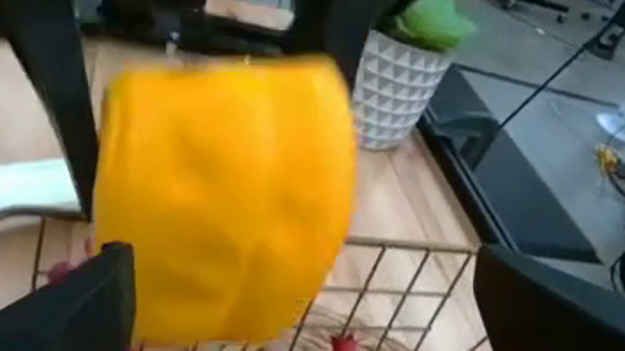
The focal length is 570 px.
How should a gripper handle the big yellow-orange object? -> Close the fingers gently around its sides, in case it is soft enough to bruise or dent.
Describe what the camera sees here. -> A blurry, bright yellow-orange object fills much of the view, close to the camera. Below it is a wire basket with some reddish items in it, on a light wooden surface. Behind are a white textured pot with something green in it and a dark flat panel, with a grey floor beyond.
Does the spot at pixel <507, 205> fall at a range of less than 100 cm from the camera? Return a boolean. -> false
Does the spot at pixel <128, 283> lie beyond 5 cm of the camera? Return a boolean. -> true
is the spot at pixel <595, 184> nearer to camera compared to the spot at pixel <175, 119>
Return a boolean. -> false
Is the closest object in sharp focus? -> No, it's quite blurry.
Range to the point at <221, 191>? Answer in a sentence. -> The point at <221, 191> sits about 12.8 cm away.
